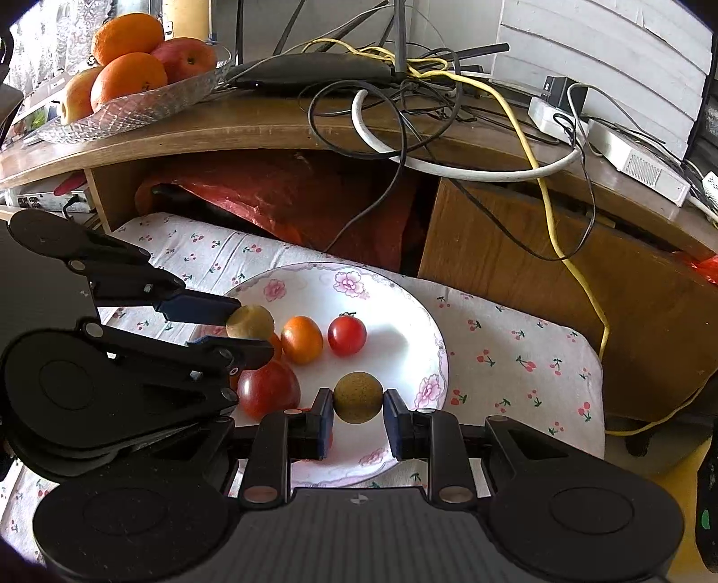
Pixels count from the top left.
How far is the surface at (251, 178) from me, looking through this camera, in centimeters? 33.8 cm.
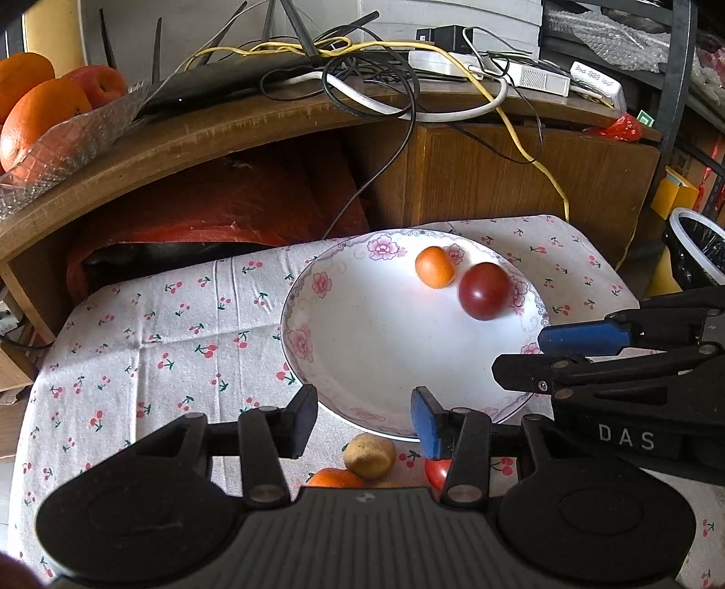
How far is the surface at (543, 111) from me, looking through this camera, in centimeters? 26.8 cm.
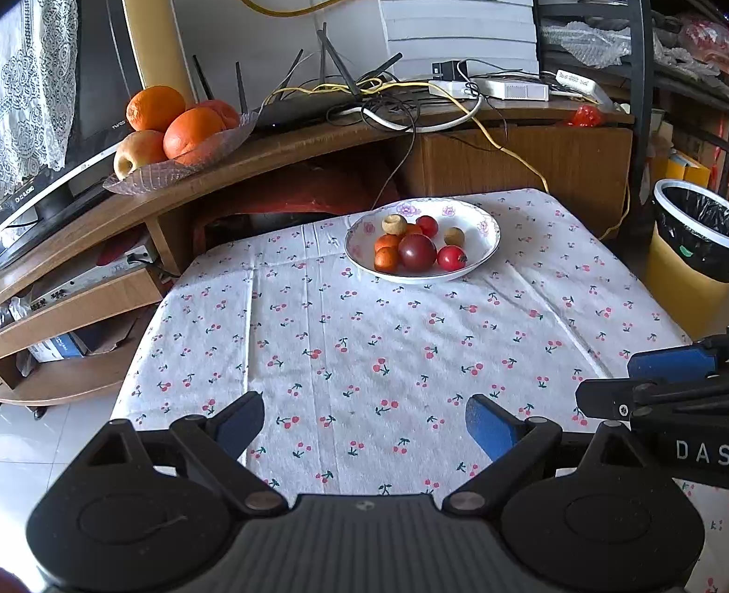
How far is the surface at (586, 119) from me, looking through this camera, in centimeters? 43.1 cm.
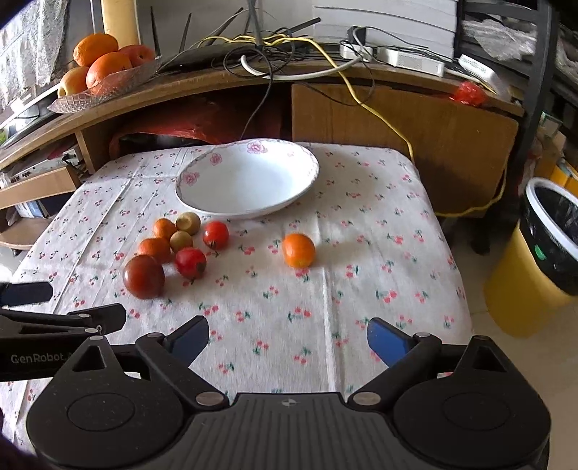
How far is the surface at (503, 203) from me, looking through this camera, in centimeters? 49.1 cm.
